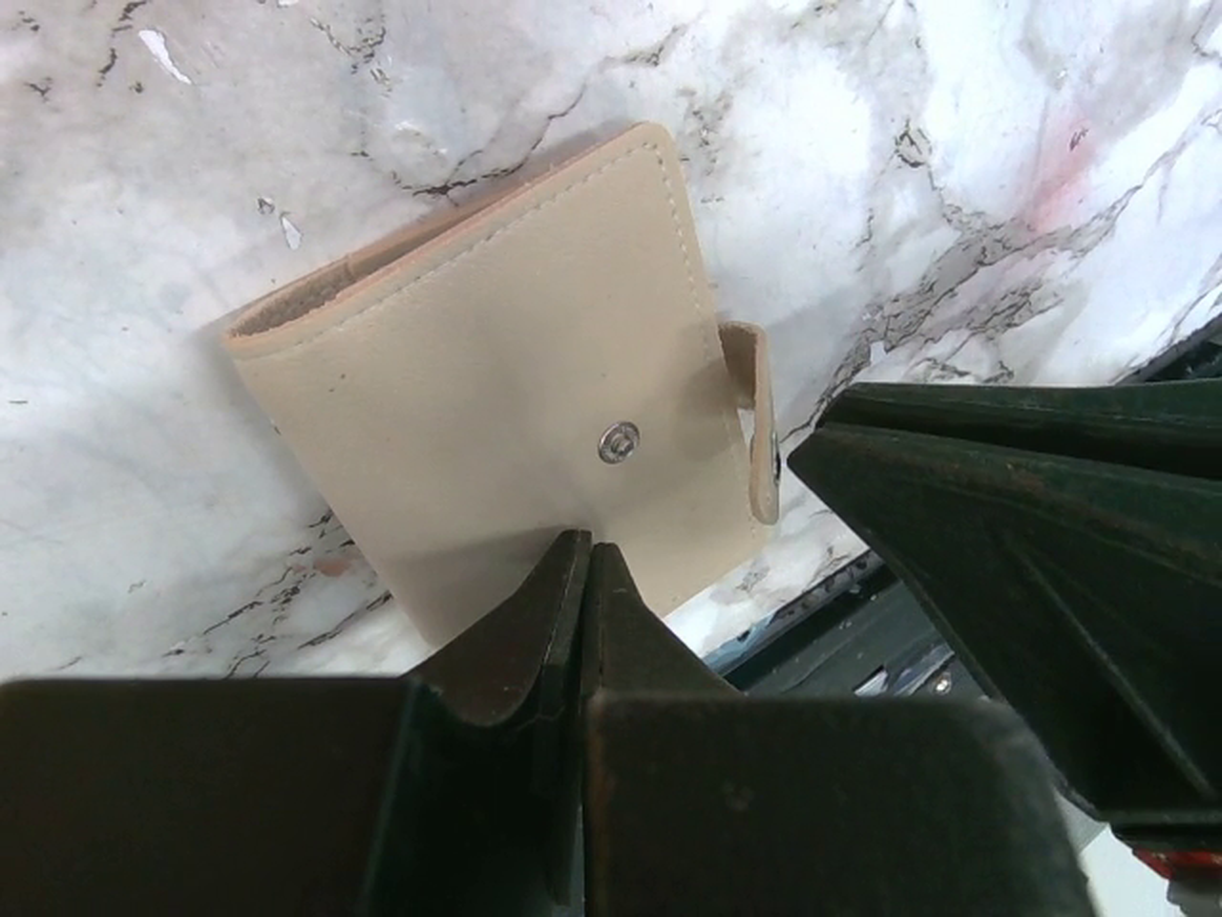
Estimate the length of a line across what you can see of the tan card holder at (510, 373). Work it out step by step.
True span ≈ 8.3 cm
Edge pixels: (339, 513), (742, 324)
Span in the image = √((742 − 339)² + (513 − 324)²) = 445 px
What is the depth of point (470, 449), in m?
0.125
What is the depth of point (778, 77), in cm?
14.2
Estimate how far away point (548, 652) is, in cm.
8.9
